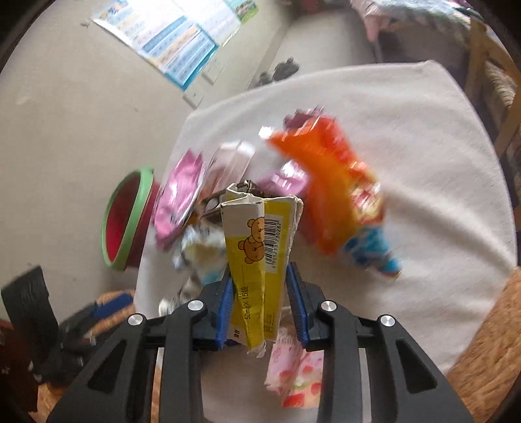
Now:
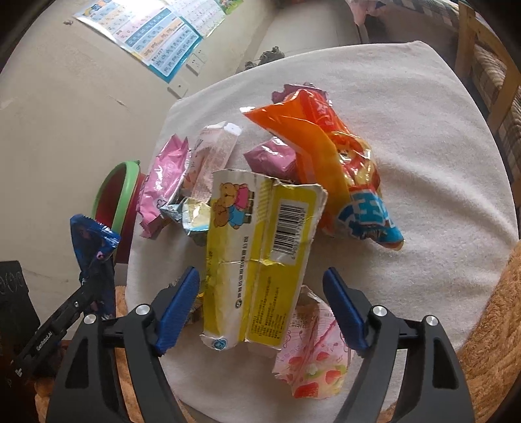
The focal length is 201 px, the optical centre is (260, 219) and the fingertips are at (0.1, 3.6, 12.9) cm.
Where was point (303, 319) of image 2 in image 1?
[293, 336]
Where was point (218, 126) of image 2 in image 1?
[232, 144]
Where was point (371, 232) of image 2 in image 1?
[373, 262]
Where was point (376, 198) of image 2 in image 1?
[380, 231]
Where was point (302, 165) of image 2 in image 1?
[314, 195]
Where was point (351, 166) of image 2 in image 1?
[360, 199]
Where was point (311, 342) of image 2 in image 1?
[298, 357]
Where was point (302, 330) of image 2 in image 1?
[291, 346]
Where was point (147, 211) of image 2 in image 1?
[161, 226]
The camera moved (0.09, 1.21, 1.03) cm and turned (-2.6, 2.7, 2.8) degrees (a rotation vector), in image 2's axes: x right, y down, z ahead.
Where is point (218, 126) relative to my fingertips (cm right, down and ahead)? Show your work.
In image 1: (232, 144)
Lens distortion: too large to triangulate
Estimated depth ≈ 22.0 cm
Right of the camera ≈ -5.2 cm
Down from the camera ≈ -11.3 cm
Offset = (right, down, depth) − fingertips = (-5.2, -11.3, 22.0) − (0.1, 3.6, 12.9) = (-5.3, -14.9, 9.1) cm
Between the fingers? no
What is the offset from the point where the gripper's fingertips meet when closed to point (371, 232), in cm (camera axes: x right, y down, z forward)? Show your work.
In image 1: (373, 262)
Lens distortion: too large to triangulate
Estimated depth ≈ 11.6 cm
Right of the camera ≈ 7.2 cm
Down from the camera ≈ 0.8 cm
Offset = (right, down, depth) − fingertips = (7.2, 0.8, 11.6) − (0.1, 3.6, 12.9) = (7.1, -2.8, -1.3) cm
Between the fingers? no
